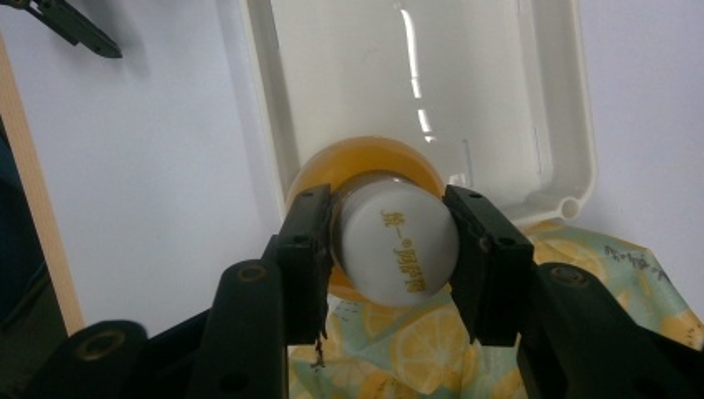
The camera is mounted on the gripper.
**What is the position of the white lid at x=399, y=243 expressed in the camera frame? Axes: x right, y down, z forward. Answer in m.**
(0.012, 0.011, 0.089)

